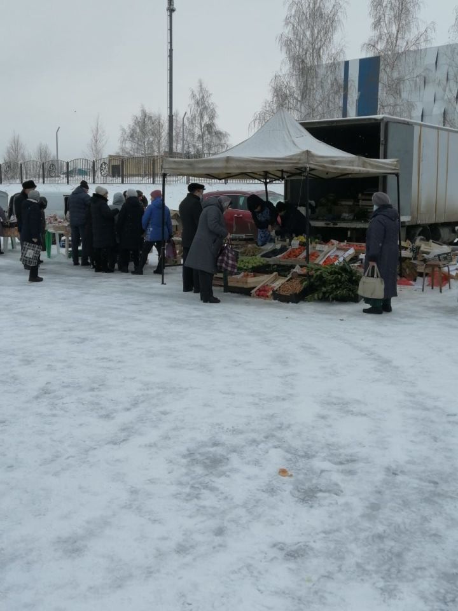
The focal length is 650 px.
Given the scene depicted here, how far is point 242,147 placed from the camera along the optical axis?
38.4 ft

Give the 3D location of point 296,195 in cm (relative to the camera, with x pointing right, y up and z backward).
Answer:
(160, 258, -1534)

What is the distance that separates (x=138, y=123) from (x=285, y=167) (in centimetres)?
6812

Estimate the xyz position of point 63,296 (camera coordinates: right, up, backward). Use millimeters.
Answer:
(-2666, 148, -10484)

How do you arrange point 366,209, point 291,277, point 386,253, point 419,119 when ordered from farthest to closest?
point 419,119
point 366,209
point 291,277
point 386,253

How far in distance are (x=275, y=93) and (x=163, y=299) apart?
28.3 metres

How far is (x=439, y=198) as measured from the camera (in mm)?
14531

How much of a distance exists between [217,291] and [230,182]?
27.0 m

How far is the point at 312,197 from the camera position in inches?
605

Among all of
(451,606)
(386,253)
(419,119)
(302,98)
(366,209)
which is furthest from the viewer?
(419,119)

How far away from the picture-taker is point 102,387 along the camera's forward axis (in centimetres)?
568

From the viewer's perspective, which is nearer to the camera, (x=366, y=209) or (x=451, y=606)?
(x=451, y=606)

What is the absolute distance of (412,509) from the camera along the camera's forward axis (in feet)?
11.9

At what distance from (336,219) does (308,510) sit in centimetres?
1081

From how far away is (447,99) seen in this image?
39438mm

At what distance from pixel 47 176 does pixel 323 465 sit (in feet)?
138

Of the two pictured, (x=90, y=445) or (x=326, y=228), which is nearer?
(x=90, y=445)

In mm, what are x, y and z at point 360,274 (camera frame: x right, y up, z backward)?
(2130, 498, -10516)

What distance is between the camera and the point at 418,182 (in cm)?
1355

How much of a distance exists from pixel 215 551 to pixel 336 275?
24.5 feet

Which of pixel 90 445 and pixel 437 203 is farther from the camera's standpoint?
pixel 437 203

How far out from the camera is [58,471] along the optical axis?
4.07 metres

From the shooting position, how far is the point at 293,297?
10.2m
